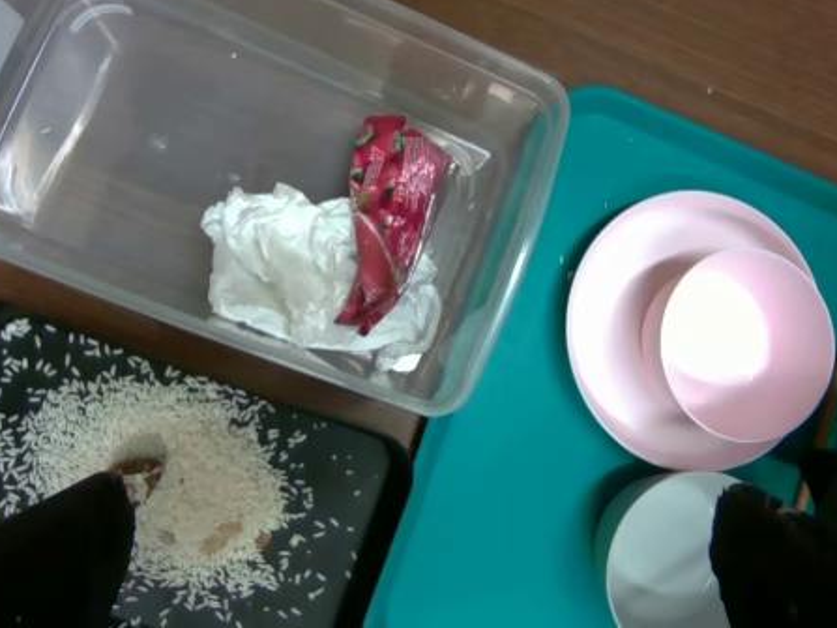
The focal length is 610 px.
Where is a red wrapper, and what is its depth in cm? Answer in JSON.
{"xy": [388, 218], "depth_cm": 35.1}
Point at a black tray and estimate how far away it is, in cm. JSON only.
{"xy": [332, 572], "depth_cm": 37.8}
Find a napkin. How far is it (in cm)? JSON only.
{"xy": [276, 263], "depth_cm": 33.9}
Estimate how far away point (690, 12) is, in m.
0.443
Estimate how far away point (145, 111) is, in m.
0.378
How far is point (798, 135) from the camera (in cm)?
44.9
